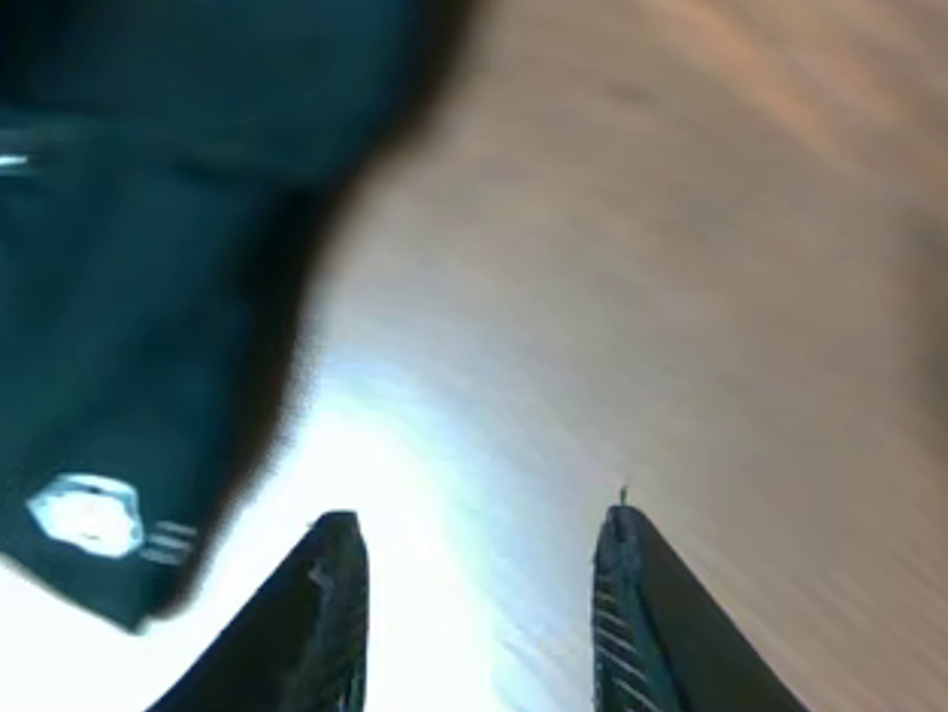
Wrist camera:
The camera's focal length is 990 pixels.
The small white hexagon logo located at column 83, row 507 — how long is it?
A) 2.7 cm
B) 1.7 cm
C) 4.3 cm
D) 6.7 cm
A
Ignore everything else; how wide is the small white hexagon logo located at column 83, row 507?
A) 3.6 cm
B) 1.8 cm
B
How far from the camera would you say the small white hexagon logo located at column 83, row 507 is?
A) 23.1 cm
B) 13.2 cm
A
